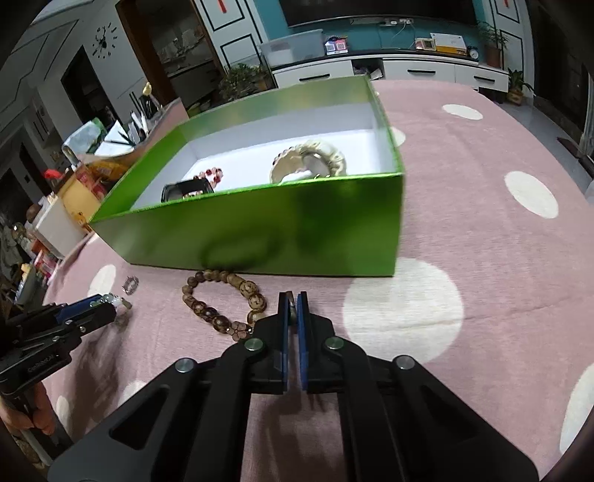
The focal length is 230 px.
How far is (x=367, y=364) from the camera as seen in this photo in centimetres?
6.6

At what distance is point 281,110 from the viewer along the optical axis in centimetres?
24.7

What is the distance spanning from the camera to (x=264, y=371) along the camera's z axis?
2.73 inches

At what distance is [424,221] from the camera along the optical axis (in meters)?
0.15

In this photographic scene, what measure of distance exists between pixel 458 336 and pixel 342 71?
179.9 centimetres

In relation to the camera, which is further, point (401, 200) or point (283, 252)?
point (283, 252)

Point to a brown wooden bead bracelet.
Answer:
[223,300]

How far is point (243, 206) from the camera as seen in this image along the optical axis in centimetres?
10.3

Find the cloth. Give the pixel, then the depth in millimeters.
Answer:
[483, 223], 128 millimeters

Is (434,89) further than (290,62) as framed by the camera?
No

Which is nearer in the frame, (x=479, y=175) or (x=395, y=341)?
(x=395, y=341)

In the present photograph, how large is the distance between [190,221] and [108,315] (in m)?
0.13

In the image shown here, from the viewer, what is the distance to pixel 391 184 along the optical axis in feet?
0.26

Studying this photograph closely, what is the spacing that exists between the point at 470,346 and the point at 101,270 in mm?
395

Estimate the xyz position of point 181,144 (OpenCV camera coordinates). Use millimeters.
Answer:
(-170, -145, 295)

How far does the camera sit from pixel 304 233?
4.37 inches

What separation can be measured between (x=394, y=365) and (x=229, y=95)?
2114 millimetres

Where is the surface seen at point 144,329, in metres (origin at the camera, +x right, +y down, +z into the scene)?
(-0.127, 0.075, 0.153)

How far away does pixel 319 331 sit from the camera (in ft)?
0.30
